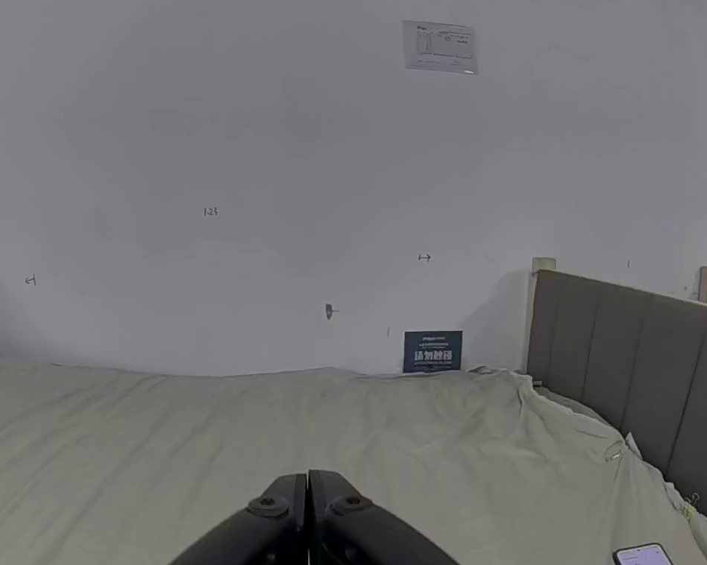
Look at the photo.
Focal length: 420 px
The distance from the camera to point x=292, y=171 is 114.3 cm.
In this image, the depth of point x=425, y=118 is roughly 115.7 cm.
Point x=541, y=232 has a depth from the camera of 122.5 cm.
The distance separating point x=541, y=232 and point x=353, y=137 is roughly 63.2 cm.
